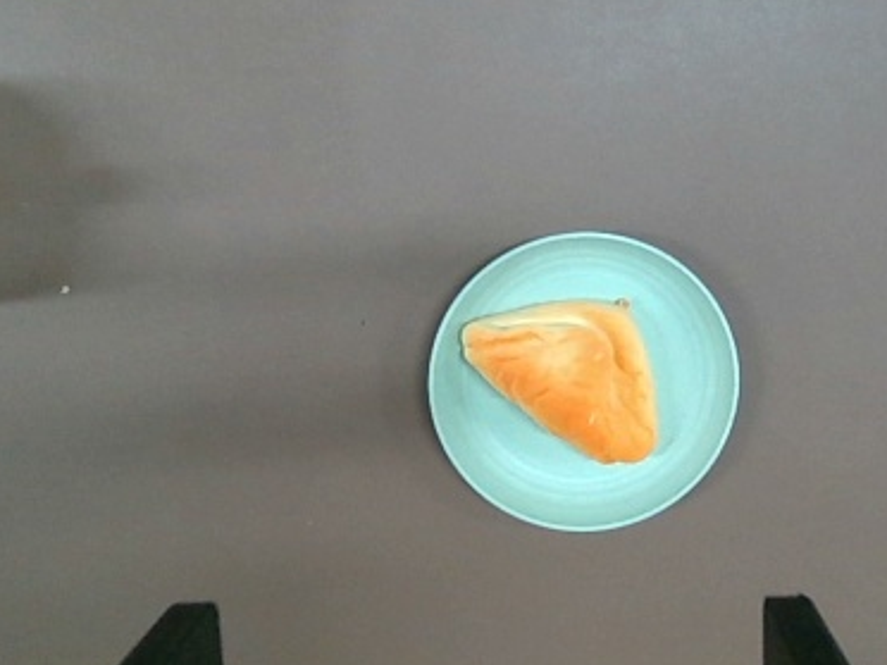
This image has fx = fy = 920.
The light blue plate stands two centimetres high.
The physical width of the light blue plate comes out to twenty centimetres.
